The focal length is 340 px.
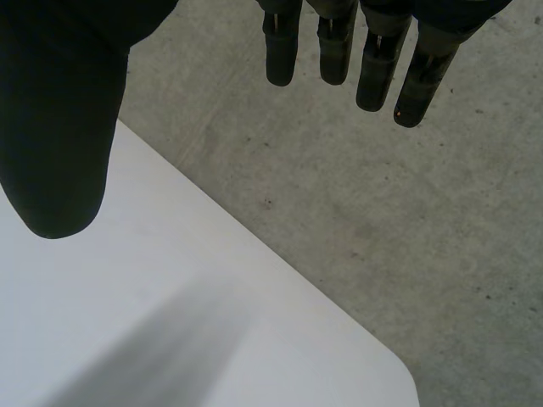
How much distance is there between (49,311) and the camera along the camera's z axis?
11.90 inches

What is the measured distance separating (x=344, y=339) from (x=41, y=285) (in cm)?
48.6

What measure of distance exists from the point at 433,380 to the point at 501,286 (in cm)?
23.8

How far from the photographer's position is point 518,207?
0.572m

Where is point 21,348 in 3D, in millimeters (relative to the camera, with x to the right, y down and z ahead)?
(-198, 118, 265)

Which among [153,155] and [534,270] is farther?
[153,155]

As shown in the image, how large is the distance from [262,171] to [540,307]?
1.859 feet

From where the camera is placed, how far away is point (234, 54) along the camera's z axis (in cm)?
66.1

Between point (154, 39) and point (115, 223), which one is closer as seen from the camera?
point (115, 223)

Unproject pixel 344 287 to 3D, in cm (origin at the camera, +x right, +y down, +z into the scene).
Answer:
(15.7, 18.0, 68.9)

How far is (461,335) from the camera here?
0.640 metres

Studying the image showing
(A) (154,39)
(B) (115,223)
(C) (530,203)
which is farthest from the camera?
(A) (154,39)

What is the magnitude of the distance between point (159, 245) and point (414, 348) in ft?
1.786

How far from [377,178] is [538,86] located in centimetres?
28.6

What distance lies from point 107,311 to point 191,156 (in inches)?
17.37

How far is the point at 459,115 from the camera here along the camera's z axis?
0.573 metres

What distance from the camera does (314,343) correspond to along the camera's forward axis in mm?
530

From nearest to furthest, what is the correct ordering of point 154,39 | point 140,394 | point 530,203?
point 140,394, point 530,203, point 154,39

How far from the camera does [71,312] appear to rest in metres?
0.314

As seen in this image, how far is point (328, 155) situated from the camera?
64.8 cm

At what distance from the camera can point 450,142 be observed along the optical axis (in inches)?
23.02

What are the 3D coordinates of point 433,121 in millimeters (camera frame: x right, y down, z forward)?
(290, -140, 587)

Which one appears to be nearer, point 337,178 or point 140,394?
point 140,394
